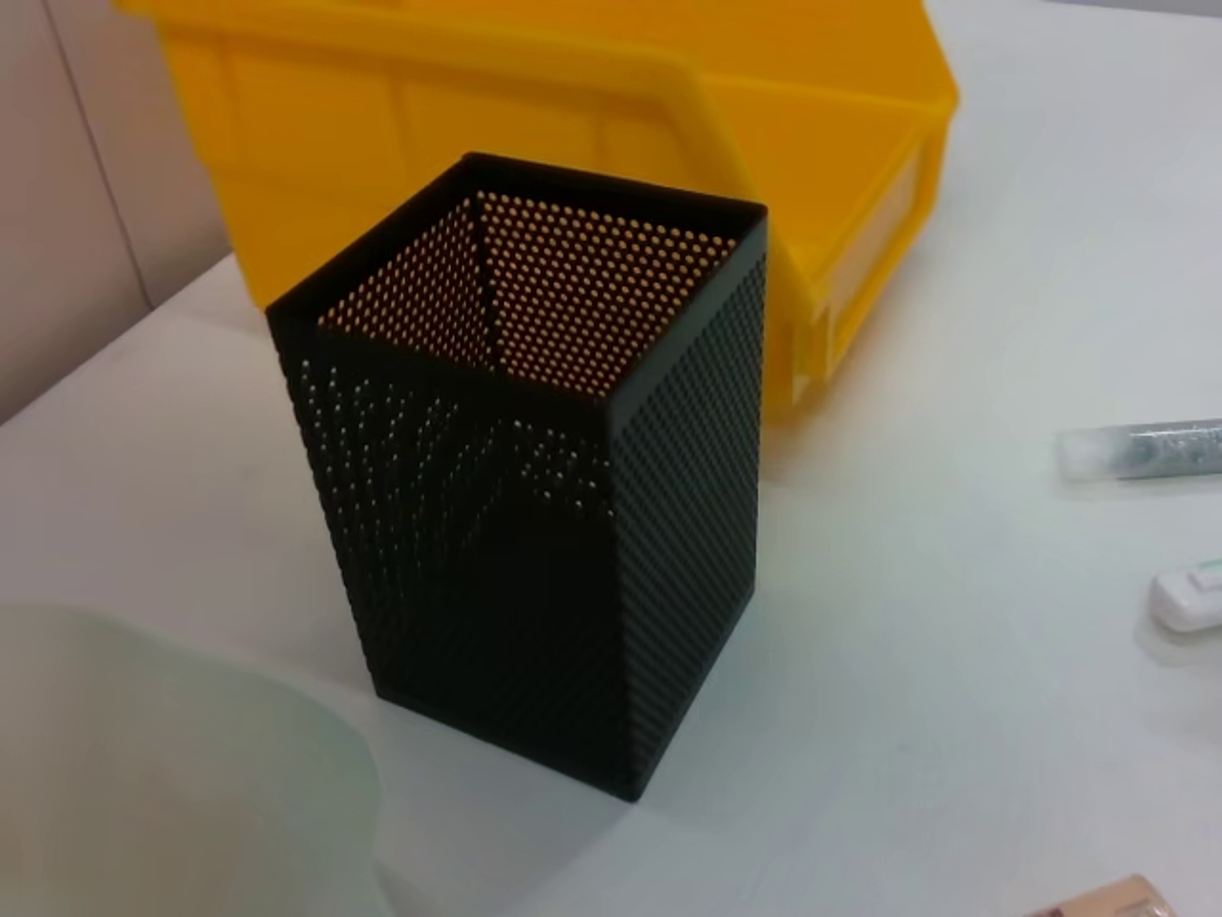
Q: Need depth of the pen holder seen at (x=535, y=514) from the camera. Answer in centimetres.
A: 20.8 centimetres
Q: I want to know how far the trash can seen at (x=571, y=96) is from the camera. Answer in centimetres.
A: 28.5 centimetres
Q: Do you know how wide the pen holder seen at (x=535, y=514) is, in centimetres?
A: 10.0 centimetres
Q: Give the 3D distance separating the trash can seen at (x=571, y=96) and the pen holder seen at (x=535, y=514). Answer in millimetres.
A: 125 millimetres
